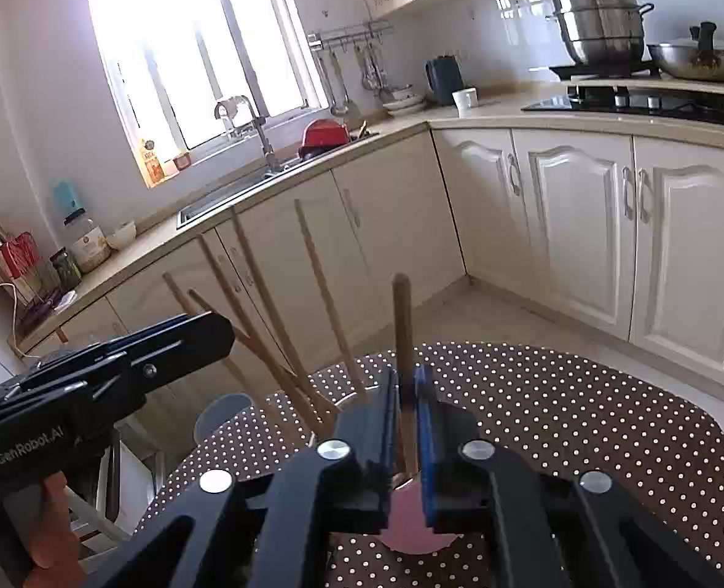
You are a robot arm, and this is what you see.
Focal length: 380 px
How far into the scene is the surface at (472, 540), counting from the camera?

23.0 cm

Which one is closer up, the surface at (264, 454) or the surface at (502, 54)?

The surface at (264, 454)

farther from camera: the surface at (522, 121) or the surface at (365, 459)?

The surface at (522, 121)

camera to the surface at (429, 1) distance pls

148.5 cm

Estimate the distance between the camera and the surface at (348, 254).

148.9 cm

What is the Euclidean distance between the surface at (264, 454) and the surface at (472, 540)?

23.3 cm

